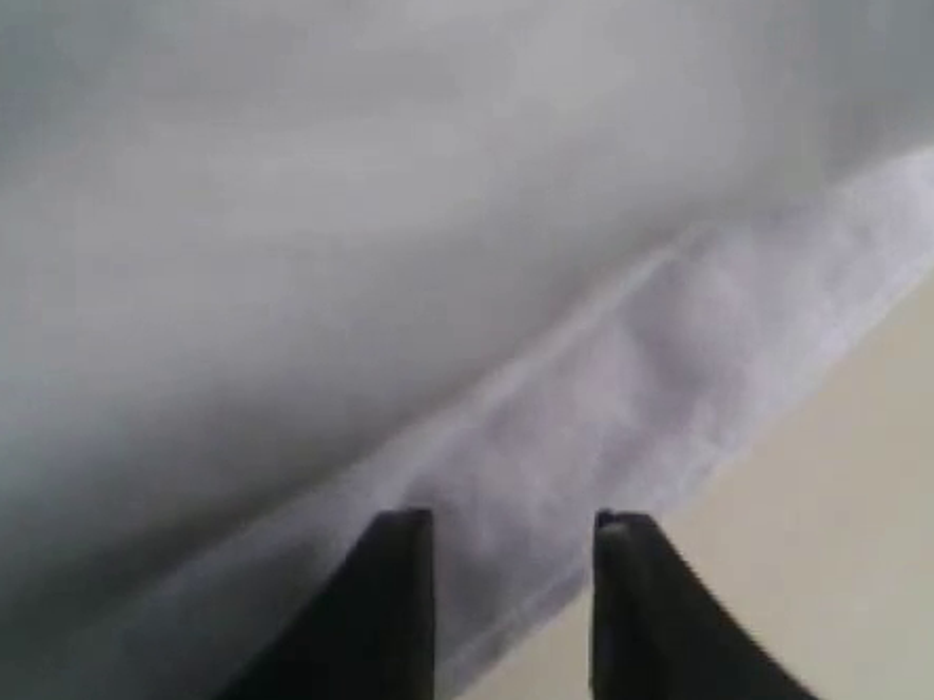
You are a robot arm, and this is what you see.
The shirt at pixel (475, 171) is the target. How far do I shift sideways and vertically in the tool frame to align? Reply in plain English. The sideways and vertical offset from the gripper's axis to the shirt at pixel (475, 171) is 0.2 inches to the left and 1.6 inches up.
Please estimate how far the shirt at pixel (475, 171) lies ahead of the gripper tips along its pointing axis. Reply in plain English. The remaining forward travel before the fingers are even with the shirt at pixel (475, 171) is 1.3 inches.
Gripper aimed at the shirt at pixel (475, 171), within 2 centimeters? No
